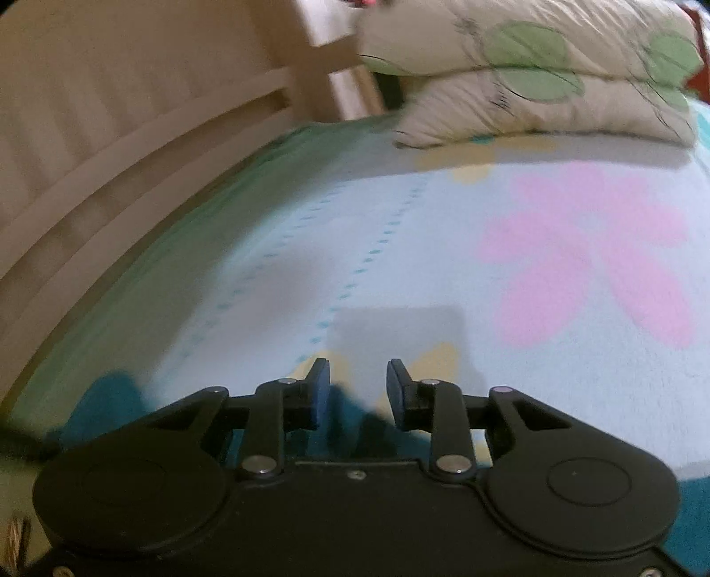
Question: In this picture, how far from the camera is the beige slatted wooden bed rail at column 132, row 146? Reply in plain English.
Answer: 536 millimeters.

Question: In this picture, how far from the camera is the spot at column 120, row 336? Reply in plain English.
Answer: 434 millimeters.

Question: In this picture, how far from the camera is the spot at column 386, row 281? Reply in plain English.
Answer: 309 millimeters.

